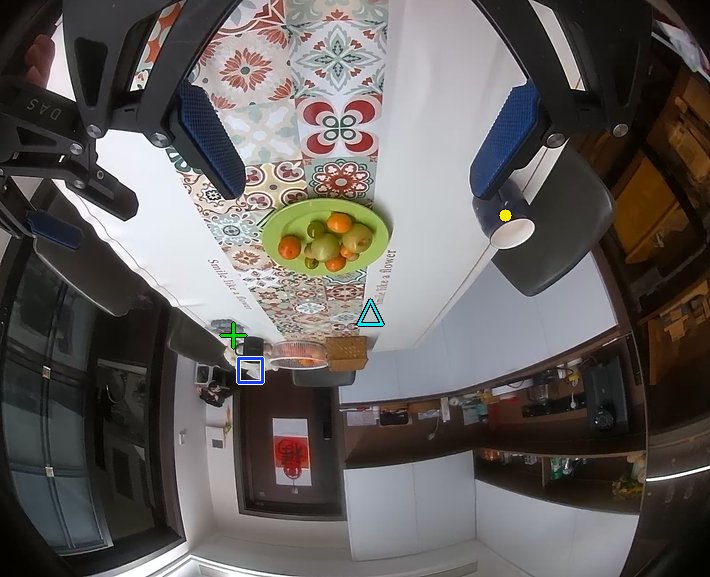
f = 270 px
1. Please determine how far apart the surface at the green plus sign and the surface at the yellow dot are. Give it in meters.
0.917 meters.
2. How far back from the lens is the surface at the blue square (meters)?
1.114 meters.
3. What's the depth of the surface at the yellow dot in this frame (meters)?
0.345 meters.
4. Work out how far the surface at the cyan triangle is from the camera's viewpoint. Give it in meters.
0.833 meters.
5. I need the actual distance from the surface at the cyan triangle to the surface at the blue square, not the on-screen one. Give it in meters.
0.671 meters.
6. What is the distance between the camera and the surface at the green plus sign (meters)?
0.901 meters.
